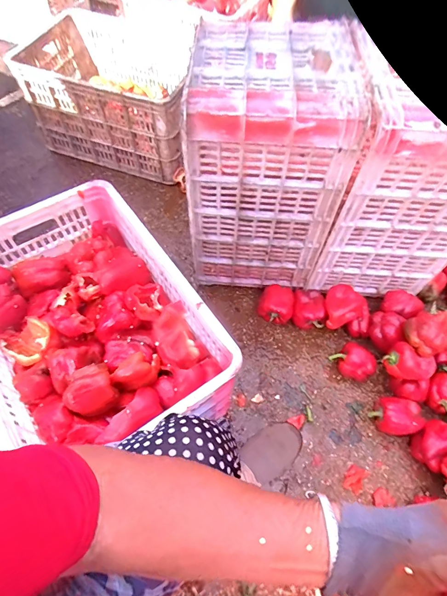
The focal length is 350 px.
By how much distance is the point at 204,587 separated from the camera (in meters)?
0.644

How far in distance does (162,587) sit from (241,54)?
768 mm

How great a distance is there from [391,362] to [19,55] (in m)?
1.231

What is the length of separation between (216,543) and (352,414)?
2.122ft

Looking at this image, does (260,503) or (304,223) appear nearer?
(260,503)

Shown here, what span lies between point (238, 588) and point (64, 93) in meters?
1.261

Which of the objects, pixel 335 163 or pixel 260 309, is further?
pixel 260 309

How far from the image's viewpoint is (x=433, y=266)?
819mm

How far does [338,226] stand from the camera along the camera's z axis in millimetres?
703

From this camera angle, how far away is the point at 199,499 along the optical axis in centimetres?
25.2

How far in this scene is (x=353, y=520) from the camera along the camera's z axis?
249 millimetres

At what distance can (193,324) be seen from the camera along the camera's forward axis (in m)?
0.672

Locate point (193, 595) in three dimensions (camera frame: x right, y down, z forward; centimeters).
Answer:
(-5.4, 54.0, 63.4)

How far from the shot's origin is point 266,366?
856 mm

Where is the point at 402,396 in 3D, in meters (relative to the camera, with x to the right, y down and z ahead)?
(0.399, 0.219, 0.780)

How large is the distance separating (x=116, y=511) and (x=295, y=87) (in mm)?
618

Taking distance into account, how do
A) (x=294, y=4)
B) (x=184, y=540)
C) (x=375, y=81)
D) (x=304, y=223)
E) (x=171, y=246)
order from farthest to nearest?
(x=294, y=4) → (x=171, y=246) → (x=304, y=223) → (x=375, y=81) → (x=184, y=540)

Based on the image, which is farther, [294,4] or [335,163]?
[294,4]

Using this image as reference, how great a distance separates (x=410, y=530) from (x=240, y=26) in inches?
31.94

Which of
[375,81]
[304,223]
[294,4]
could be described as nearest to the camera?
[375,81]

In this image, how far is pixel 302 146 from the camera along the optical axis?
572mm

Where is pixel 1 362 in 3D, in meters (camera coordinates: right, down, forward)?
(-0.399, 0.115, 0.629)

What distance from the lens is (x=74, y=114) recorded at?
1107 millimetres
